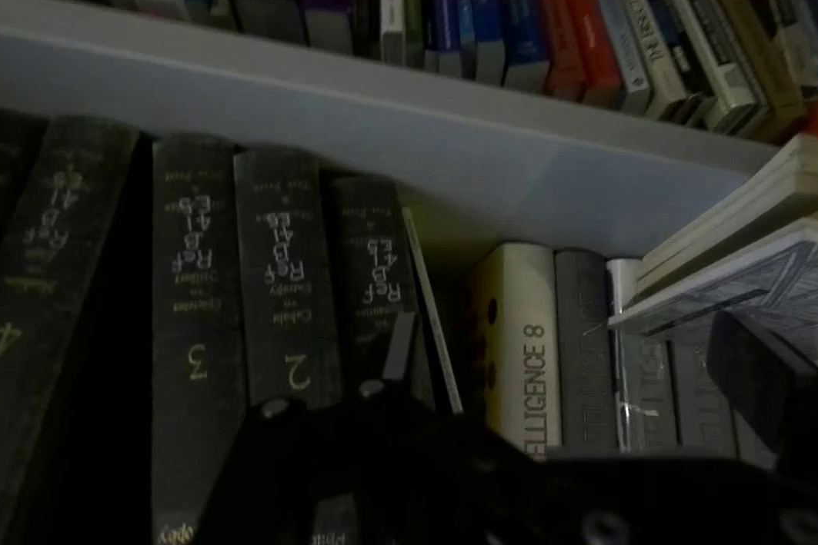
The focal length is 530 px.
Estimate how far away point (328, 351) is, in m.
0.261
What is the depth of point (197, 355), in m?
0.256
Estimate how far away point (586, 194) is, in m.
0.311
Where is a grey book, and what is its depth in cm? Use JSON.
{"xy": [582, 420], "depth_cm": 34.5}
